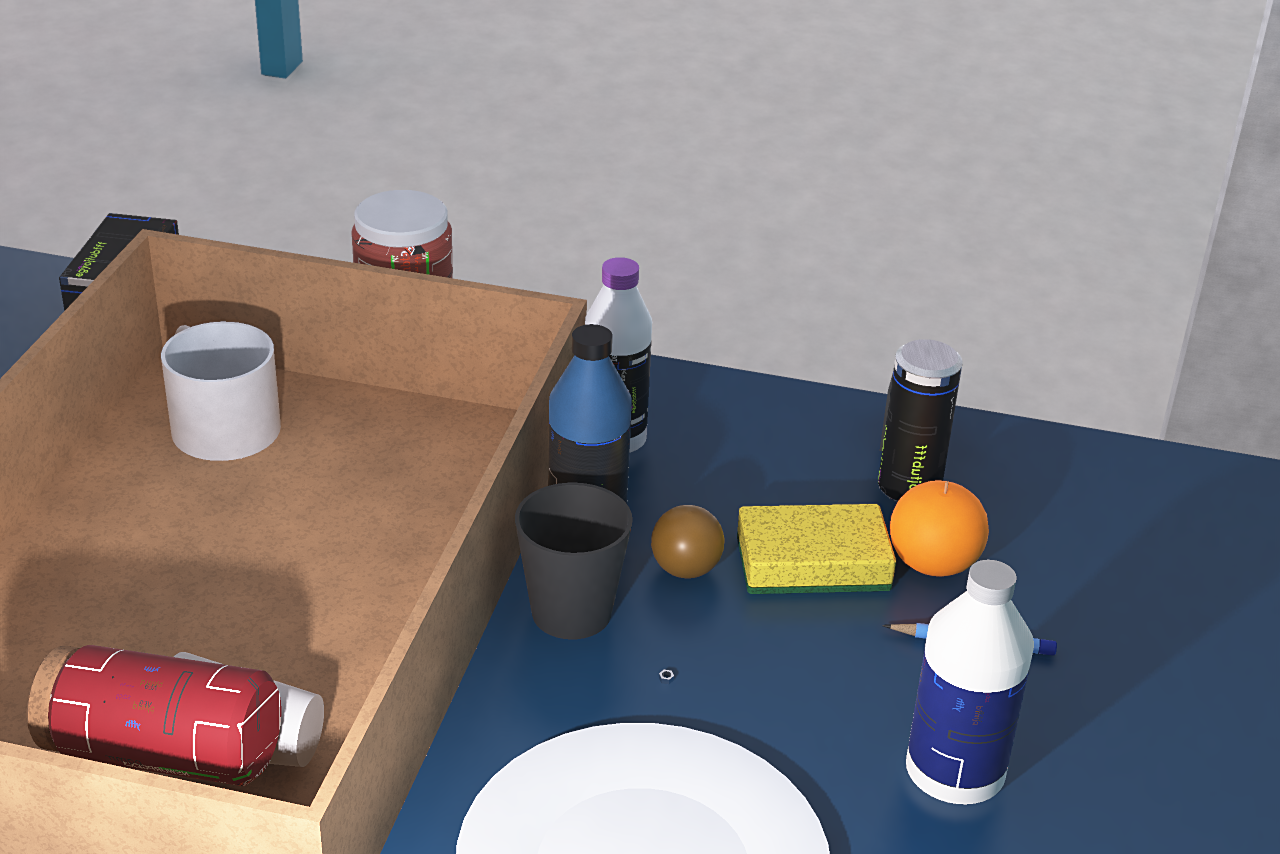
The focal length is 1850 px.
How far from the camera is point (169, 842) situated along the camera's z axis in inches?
43.74

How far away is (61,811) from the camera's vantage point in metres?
1.119

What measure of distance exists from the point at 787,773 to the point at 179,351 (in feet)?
2.092

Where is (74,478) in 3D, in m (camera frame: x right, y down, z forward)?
(-0.461, 0.042, 1.513)

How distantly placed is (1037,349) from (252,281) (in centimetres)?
160.2

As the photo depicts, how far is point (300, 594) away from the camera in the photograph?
1.406 meters

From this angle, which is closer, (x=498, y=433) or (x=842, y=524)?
(x=842, y=524)

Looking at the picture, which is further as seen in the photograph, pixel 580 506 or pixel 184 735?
pixel 580 506

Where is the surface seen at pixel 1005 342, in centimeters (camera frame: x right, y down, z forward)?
(57.2, -13.2, 290.4)

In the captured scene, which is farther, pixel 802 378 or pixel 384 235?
pixel 802 378

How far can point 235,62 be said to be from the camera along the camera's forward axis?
11.920 feet

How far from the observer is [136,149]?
3.320m

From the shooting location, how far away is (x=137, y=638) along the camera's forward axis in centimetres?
136.0

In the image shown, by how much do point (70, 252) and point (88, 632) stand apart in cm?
179.1

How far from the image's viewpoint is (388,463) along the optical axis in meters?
1.545

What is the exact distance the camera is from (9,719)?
128.8 cm

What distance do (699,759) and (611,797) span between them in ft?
0.220
